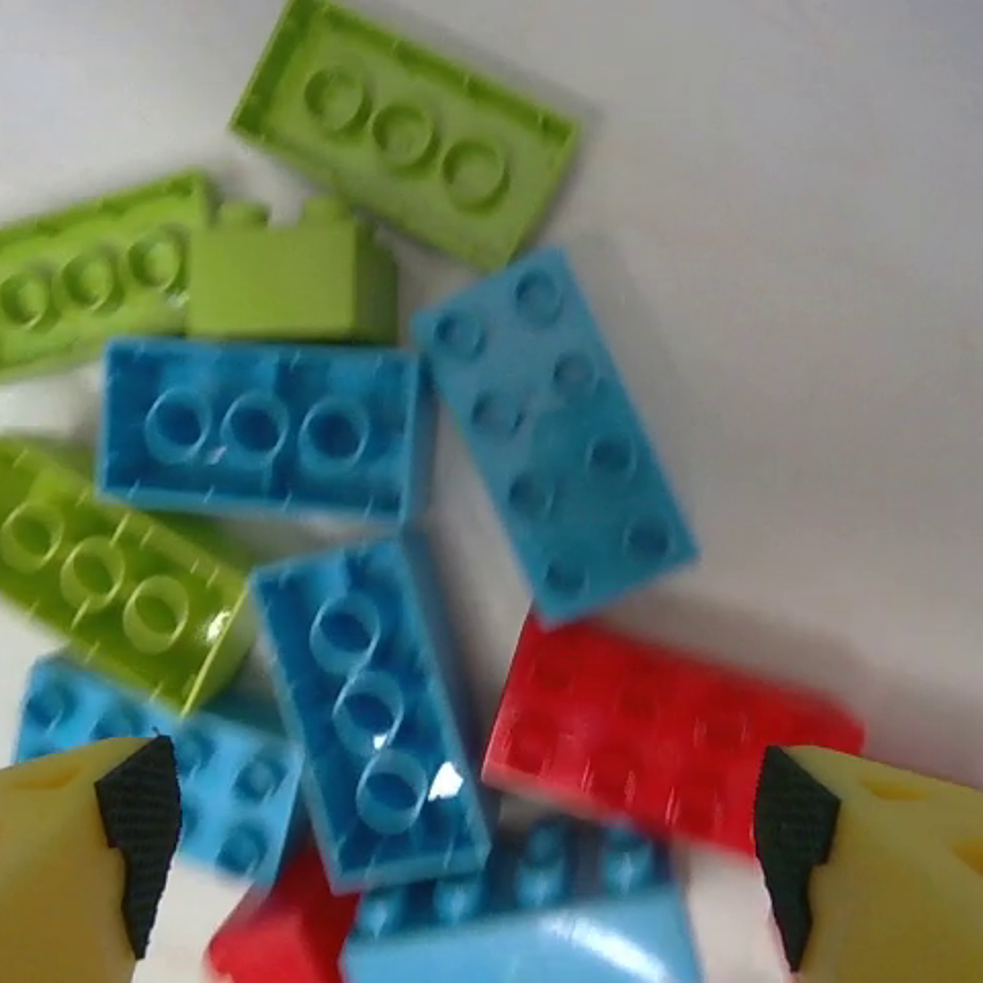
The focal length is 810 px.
If the small light blue brick at pixel column 240, row 768 is going to bump into the red lego at pixel column 617, row 725 by moving sideways, it has to move which way in the picture, right or left? right
To stop the red lego at pixel column 617, row 725 from being pushed sideways into the light blue lego at pixel column 371, row 701, which side of the red lego at pixel column 617, row 725 should a stopper go on, left or right, as the camera sees it? left
